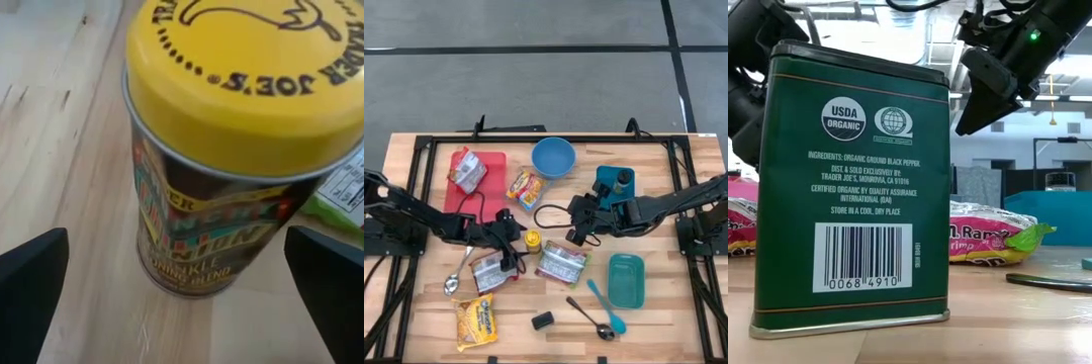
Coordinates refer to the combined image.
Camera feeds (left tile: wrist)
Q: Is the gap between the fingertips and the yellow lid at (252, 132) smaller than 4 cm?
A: no
